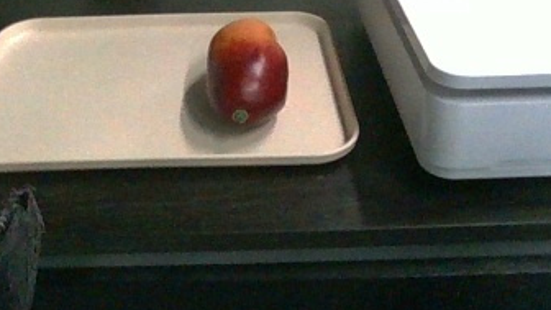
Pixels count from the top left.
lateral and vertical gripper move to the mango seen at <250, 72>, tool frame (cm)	left: 1, then down: 16
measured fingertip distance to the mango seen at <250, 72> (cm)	36
